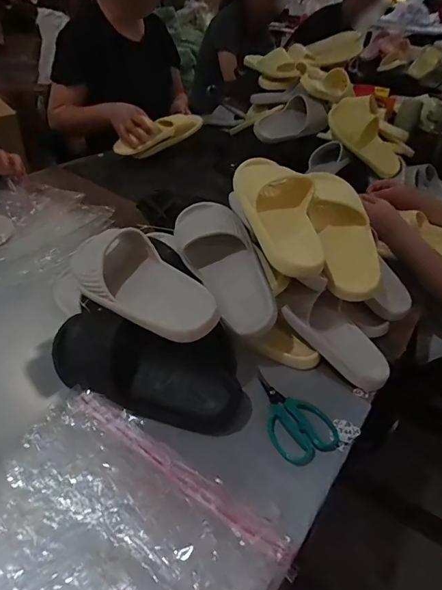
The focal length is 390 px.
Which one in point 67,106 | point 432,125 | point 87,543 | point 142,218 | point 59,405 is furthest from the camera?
point 432,125

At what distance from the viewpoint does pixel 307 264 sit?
0.506 metres

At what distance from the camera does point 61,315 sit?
0.628 m

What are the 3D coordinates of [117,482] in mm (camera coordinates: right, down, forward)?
(-114, 205, 428)

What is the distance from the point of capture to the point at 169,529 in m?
0.398

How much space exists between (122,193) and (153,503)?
3.366 feet

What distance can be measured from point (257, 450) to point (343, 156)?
0.890m

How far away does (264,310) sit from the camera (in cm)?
53.7

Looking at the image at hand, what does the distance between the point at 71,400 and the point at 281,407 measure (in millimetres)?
277

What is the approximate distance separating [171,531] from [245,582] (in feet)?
0.276

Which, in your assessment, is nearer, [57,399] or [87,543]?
[87,543]

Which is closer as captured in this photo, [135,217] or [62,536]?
[62,536]

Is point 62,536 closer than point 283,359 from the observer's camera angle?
Yes

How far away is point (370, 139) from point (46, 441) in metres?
1.123

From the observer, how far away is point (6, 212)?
0.812m

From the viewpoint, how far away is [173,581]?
364 millimetres

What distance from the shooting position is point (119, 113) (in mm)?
1092

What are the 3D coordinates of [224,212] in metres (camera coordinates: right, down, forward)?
(0.006, -0.140, 0.650)

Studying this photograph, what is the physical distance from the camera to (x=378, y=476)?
1.156 meters

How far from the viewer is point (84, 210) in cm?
88.9

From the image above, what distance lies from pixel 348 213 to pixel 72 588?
23.19 inches

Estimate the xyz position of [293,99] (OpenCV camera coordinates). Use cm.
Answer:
(21.4, -57.9, 113.1)

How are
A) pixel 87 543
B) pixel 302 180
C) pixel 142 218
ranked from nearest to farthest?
pixel 87 543
pixel 302 180
pixel 142 218
